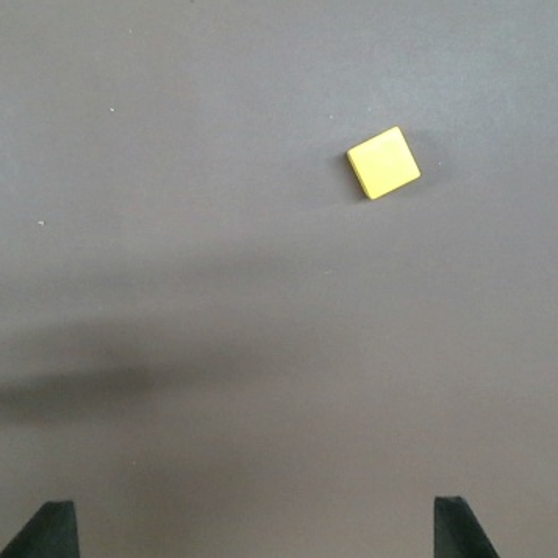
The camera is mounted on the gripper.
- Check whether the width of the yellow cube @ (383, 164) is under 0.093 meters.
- Yes.
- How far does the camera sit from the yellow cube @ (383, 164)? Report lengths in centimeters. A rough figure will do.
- It's about 55 centimeters away.
